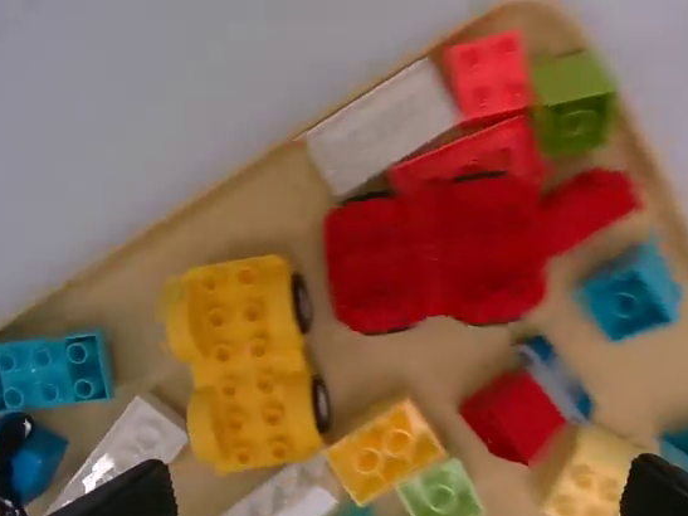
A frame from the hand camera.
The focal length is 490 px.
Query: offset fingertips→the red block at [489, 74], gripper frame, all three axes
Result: Right 4.0 centimetres; up 7.0 centimetres; forward 16.7 centimetres
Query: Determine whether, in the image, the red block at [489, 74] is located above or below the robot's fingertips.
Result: Above
